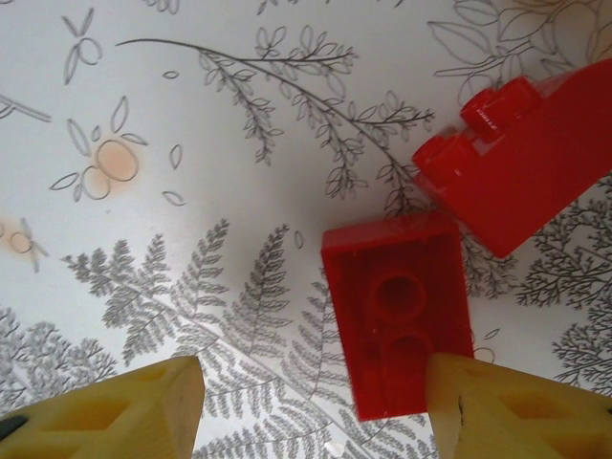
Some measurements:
The small red lego seen at (394, 270) sits 3.2 centimetres from the gripper's fingertips.
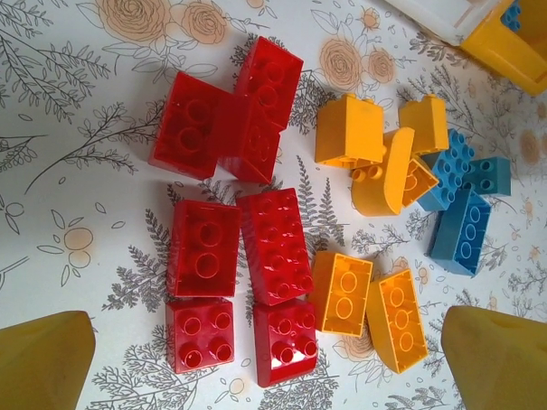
The orange lego seen at (341, 276) sits 13.6 centimetres from the gripper's fingertips.
